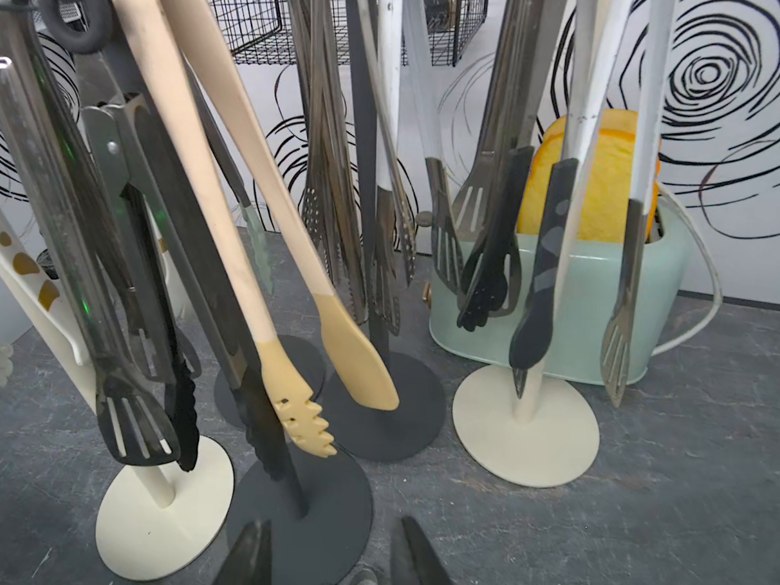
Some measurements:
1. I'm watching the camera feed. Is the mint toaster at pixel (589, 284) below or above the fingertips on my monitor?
Above
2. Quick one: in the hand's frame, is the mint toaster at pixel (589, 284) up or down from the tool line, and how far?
Down: 0.082 m
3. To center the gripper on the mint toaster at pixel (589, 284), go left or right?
Right
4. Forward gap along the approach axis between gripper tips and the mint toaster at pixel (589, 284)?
About 0.297 m
